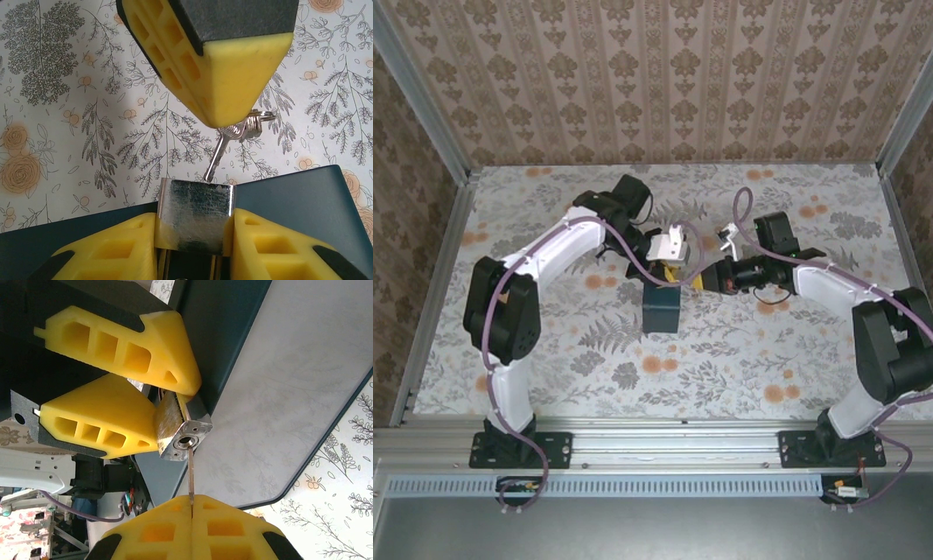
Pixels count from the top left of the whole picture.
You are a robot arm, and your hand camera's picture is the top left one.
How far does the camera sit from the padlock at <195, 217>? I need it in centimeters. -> ~8.4 centimeters
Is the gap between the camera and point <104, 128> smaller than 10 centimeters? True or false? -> false
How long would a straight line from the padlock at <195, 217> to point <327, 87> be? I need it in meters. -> ~0.233 meters
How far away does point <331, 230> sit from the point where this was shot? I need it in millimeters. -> ~99 millimeters
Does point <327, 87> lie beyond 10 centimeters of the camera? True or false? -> true
